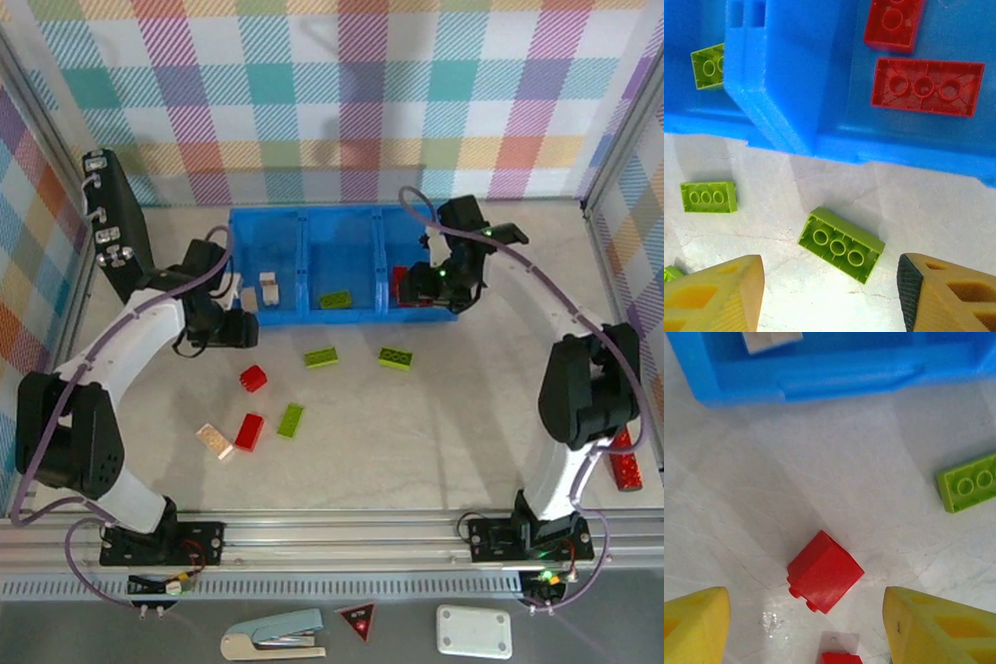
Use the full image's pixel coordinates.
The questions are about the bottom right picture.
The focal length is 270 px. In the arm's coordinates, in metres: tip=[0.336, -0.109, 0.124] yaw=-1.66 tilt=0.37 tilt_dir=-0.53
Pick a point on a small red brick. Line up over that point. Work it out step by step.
Small red brick: pixel (825, 570)
Where the gripper would land: (781, 530)
Gap right in the image ~ 0.025 m
Gap up in the image ~ -0.020 m
Image right, in the arm's axes = (cos(yaw), sin(yaw)) = (cos(-1.66), sin(-1.66)) = (-0.089, -0.996)
Image up, in the arm's axes = (-sin(yaw), cos(yaw)) = (0.996, -0.089)
Move = gap right * image right + gap up * image up = 0.025 * (-0.089, -0.996) + (-0.020) * (0.996, -0.089) = (-0.022, -0.023) m
Target = tip + move = (0.336, -0.109) + (-0.022, -0.023) = (0.314, -0.132) m
Distance to move = sqrt((-0.022)**2 + (-0.023)**2) = 0.032 m
Lined up before moving (within 0.02 m)? 0.032 >= 0.02, so no
